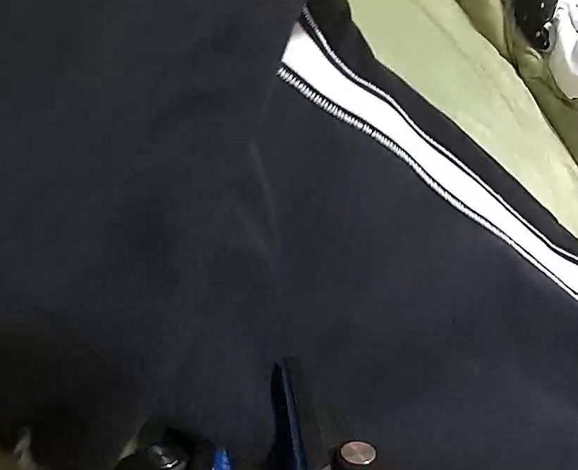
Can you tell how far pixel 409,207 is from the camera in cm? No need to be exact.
21 cm.
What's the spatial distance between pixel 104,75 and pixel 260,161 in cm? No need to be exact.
6 cm.
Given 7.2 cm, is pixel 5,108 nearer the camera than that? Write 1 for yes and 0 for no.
0
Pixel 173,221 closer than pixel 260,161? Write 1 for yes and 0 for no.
1
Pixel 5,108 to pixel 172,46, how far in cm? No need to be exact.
6 cm.
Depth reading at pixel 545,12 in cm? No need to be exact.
59 cm.
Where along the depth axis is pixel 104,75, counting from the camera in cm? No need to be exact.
12 cm.
